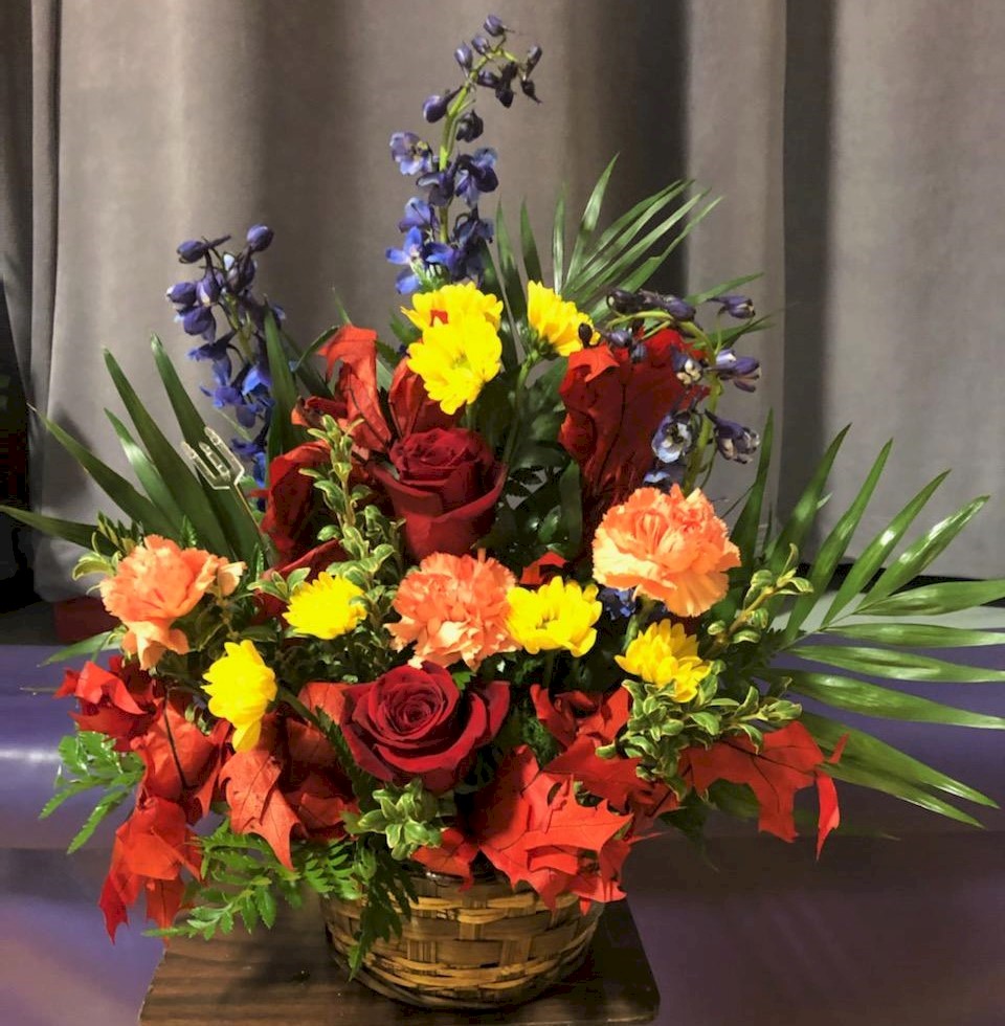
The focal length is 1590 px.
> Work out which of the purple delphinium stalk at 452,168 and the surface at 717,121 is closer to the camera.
The purple delphinium stalk at 452,168 sits closer.
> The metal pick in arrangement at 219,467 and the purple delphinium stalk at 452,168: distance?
roughly 26.2 cm
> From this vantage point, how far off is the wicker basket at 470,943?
Roughly 108.6 cm.
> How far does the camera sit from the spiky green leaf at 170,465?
The spiky green leaf at 170,465 sits about 118.4 cm away.
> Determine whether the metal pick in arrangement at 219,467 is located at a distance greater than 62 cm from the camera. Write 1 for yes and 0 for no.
1
